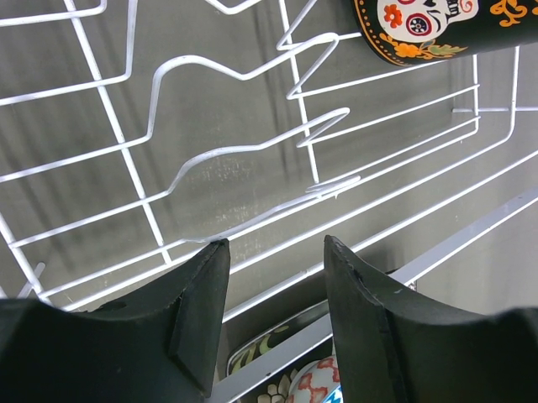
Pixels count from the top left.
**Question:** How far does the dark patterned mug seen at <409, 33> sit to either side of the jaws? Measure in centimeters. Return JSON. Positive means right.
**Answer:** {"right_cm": 8.3}

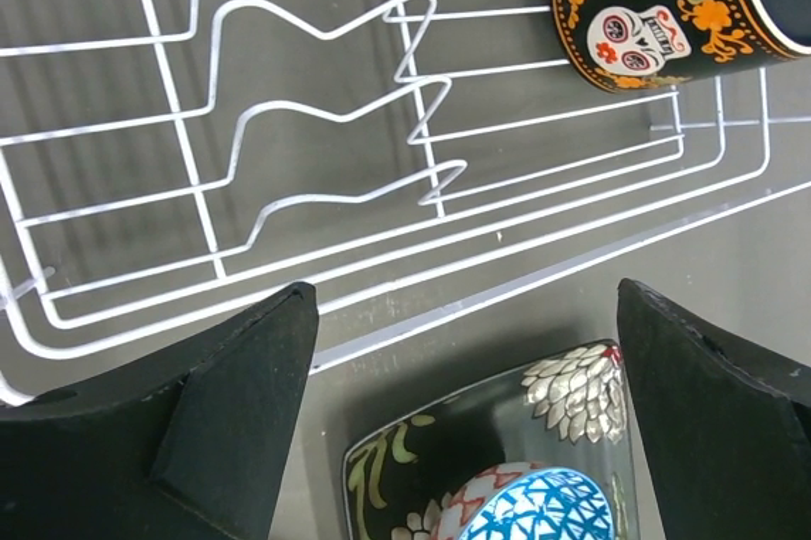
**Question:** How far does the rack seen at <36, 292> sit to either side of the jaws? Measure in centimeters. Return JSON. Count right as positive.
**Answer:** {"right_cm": -17.7}

